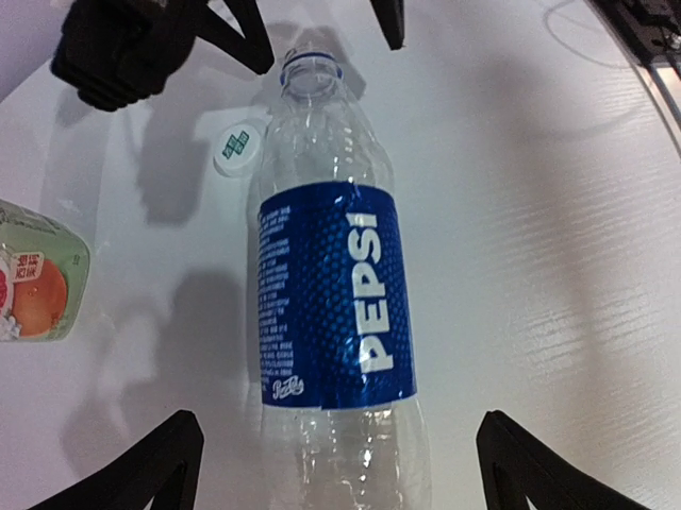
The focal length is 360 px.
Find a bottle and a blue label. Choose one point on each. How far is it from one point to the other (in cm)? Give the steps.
Bottle: pixel (336, 406), depth ≈ 10.8 cm
Blue label: pixel (332, 286), depth ≈ 11.7 cm
Gap across the image ≈ 3.8 cm
Depth gap = 11.7 − 10.8 = 0.9 cm
Distance = √(gap across the image² + depth gap²) = √(3.8² + 0.9²) = 3.9 cm
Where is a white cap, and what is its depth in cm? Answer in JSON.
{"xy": [237, 148], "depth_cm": 19.8}
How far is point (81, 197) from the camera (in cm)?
22.6
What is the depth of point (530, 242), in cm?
15.6
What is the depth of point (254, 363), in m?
0.172
